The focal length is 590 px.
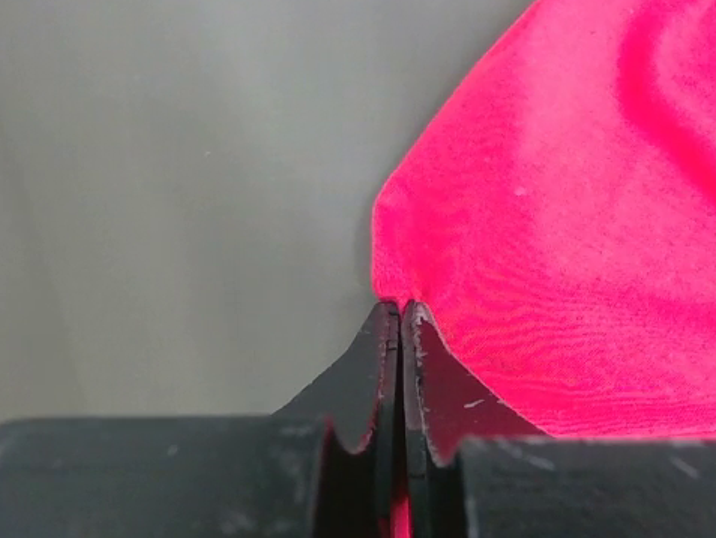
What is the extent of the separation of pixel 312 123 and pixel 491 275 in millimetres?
58

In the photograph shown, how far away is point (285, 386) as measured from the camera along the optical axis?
152mm

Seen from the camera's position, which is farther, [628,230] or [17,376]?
[17,376]

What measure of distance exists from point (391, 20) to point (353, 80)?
1.8cm

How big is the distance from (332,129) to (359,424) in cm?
9.0

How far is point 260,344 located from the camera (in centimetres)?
15.3

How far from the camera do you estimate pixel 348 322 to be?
149 millimetres

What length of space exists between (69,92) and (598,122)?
13.5 centimetres

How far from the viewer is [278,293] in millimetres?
151

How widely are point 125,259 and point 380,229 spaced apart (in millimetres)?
68

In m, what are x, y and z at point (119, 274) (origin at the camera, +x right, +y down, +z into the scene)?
(-0.062, 0.001, 0.157)

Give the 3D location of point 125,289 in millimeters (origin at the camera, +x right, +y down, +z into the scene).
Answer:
(-60, 5, 157)

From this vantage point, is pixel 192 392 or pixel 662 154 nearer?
pixel 662 154

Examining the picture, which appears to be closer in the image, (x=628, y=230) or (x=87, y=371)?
(x=628, y=230)

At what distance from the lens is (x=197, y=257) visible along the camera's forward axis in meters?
0.154

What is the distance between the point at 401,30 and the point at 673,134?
0.070 meters

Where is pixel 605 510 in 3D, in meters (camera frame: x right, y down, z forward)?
(0.013, 0.013, 0.031)

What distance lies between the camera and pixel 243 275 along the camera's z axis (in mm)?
152

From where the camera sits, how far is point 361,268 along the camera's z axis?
14.8 centimetres

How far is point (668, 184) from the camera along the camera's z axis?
133 millimetres

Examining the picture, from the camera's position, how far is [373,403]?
0.085 meters
